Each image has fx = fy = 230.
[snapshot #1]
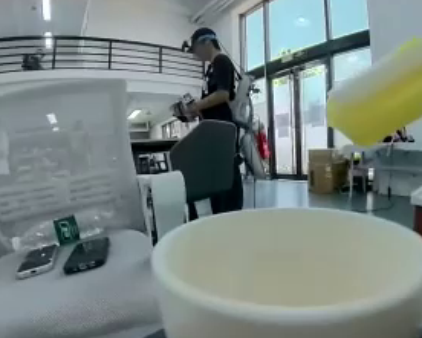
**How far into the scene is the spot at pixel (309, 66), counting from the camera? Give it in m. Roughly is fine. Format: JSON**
{"estimate_m": 4.1}

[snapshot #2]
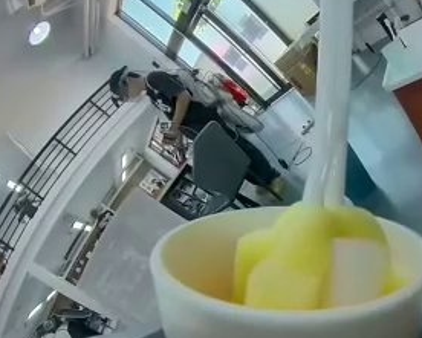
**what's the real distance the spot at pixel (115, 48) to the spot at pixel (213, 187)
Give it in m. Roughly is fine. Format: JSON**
{"estimate_m": 5.8}

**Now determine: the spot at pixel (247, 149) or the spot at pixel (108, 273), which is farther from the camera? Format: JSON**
{"estimate": "spot at pixel (247, 149)"}

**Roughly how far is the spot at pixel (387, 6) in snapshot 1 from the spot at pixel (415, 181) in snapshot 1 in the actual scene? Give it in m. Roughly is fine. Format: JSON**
{"estimate_m": 2.7}

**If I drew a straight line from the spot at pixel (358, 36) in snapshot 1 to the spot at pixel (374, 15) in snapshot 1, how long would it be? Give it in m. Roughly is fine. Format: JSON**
{"estimate_m": 0.5}

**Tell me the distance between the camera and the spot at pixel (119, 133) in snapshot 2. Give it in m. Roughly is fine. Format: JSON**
{"estimate_m": 5.8}

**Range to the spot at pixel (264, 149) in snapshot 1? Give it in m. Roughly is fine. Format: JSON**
{"estimate_m": 4.9}

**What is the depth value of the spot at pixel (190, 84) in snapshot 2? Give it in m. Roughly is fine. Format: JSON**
{"estimate_m": 1.8}

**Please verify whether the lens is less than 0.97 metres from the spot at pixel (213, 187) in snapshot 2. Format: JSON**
{"estimate": false}

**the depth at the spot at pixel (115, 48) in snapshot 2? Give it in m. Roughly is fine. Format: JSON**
{"estimate_m": 5.7}

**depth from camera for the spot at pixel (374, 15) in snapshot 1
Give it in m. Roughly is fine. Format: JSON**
{"estimate_m": 2.7}

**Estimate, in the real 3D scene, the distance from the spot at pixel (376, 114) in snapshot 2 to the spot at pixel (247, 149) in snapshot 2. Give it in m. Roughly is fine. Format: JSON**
{"estimate_m": 1.1}

